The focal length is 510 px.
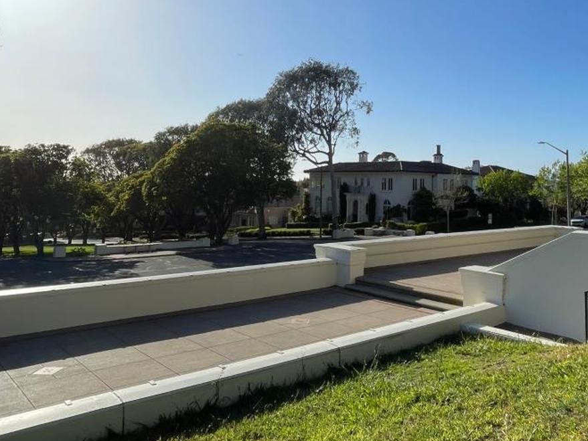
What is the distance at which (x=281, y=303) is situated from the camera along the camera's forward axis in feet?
29.7

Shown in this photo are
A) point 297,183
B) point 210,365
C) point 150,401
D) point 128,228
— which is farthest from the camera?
point 128,228

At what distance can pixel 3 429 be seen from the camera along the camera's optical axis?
4356mm

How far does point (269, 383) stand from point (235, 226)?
171 feet

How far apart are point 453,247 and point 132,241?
31418 millimetres

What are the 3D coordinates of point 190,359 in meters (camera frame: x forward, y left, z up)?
(6.38, 1.04, -1.44)

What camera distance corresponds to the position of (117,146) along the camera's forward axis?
51.4 meters

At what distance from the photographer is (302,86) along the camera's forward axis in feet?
130

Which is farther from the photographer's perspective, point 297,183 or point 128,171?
point 128,171

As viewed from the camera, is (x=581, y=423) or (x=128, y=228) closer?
(x=581, y=423)

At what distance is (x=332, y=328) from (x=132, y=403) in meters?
3.28

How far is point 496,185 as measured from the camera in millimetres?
40959

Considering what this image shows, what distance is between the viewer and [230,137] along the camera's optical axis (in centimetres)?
3057

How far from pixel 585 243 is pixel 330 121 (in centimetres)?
3324

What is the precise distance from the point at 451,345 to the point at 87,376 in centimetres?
403

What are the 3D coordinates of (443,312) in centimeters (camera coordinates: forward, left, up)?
(782, -234, -131)

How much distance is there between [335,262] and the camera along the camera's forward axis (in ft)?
33.8

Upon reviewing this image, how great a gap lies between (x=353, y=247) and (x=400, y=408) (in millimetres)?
5947

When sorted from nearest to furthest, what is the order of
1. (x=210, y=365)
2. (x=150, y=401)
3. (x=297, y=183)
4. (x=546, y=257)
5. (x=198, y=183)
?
(x=150, y=401) → (x=210, y=365) → (x=546, y=257) → (x=198, y=183) → (x=297, y=183)

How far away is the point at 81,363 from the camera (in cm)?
639

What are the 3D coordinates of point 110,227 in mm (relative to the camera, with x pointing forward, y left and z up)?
(55247, 17090, 141)

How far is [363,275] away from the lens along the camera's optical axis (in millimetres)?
10670

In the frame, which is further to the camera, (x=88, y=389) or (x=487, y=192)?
(x=487, y=192)
